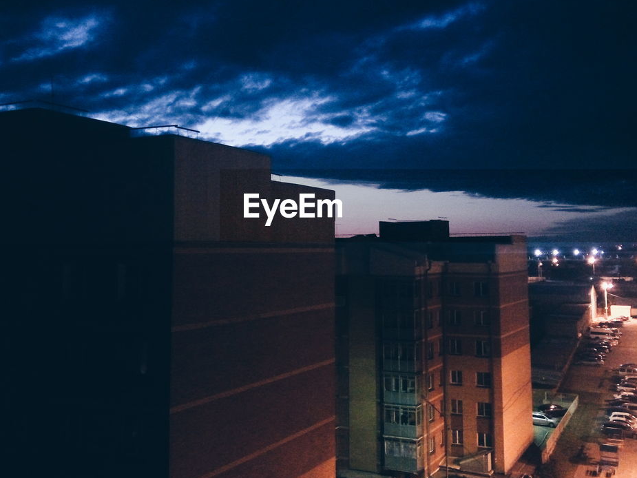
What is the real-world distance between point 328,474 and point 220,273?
14.7m

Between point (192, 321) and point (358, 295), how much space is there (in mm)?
25414

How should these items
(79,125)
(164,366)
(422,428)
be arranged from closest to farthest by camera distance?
(164,366), (79,125), (422,428)

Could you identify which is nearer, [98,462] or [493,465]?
[98,462]

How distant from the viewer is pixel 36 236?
2718cm

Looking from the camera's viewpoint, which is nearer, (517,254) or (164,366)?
(164,366)

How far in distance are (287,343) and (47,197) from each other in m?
13.6

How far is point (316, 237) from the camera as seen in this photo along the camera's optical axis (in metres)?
32.6

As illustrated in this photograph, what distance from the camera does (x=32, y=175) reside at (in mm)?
27307

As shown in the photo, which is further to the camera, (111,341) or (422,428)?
(422,428)

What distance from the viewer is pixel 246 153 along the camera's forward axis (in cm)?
2756

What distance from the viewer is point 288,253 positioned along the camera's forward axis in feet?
98.2

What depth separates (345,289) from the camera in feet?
159

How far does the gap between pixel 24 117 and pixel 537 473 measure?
44.0m

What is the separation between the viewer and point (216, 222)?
25.6 m

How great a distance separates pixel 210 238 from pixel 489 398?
3228cm

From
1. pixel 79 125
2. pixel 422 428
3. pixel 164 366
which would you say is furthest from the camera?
pixel 422 428

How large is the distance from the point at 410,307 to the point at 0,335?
94.7 feet

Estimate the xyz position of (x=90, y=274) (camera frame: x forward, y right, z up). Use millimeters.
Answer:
(25538, -10013, -1531)

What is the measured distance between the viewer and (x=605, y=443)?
49.4 m

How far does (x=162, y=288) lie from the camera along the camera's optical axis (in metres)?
23.4

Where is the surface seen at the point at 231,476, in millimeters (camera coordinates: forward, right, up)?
(25979, -3852, -10538)

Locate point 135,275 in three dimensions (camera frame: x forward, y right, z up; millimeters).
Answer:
(24203, -7656, -1518)
